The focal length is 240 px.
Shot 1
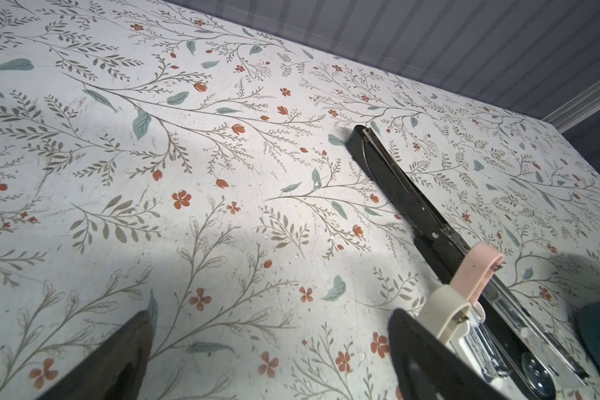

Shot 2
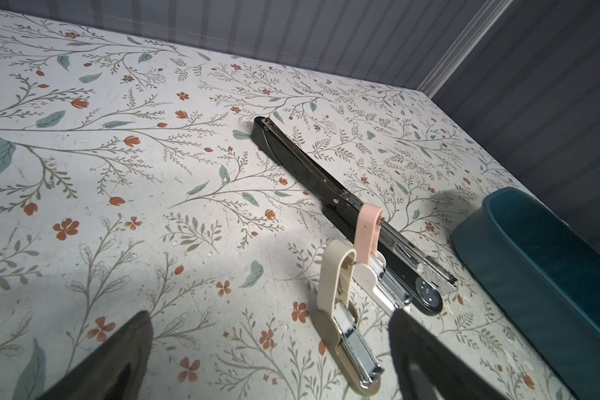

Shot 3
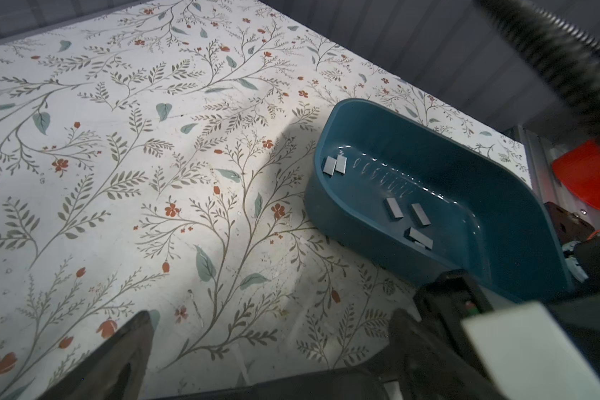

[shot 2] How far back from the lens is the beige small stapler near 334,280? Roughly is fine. That's 0.17 m.
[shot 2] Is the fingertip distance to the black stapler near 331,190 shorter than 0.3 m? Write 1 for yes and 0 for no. 1
